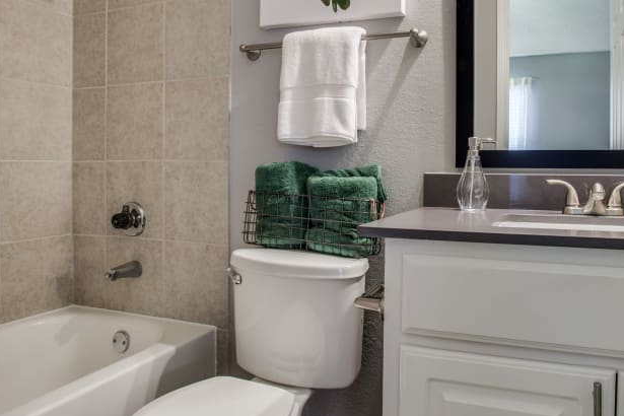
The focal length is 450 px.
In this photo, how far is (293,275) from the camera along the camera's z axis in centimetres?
127

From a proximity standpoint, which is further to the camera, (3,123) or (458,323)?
(3,123)

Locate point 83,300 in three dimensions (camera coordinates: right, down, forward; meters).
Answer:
(-0.92, 0.37, 2.13)

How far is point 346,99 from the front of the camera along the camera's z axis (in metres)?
1.35

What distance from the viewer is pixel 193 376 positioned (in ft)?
5.55

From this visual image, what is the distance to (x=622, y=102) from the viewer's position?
3.62 ft

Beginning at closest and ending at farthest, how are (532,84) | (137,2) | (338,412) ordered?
(532,84), (338,412), (137,2)

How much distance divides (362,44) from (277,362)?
97 centimetres

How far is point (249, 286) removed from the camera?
138 cm

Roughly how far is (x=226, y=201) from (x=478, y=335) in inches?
43.2

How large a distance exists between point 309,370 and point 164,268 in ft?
2.67

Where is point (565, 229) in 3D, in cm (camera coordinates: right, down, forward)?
(50, 5, 84)

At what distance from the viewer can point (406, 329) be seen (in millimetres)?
924

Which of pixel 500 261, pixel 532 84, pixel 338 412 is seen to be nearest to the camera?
pixel 500 261

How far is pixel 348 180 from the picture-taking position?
50.5 inches

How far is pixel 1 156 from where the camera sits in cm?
185

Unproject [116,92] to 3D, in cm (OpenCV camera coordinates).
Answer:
(-76, -47, 194)

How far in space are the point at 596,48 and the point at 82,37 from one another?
1958 mm

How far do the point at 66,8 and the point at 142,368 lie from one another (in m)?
1.48

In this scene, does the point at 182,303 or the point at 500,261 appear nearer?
the point at 500,261

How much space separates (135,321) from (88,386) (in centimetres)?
56

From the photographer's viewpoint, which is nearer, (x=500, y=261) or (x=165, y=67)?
(x=500, y=261)

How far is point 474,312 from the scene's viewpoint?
0.85 metres
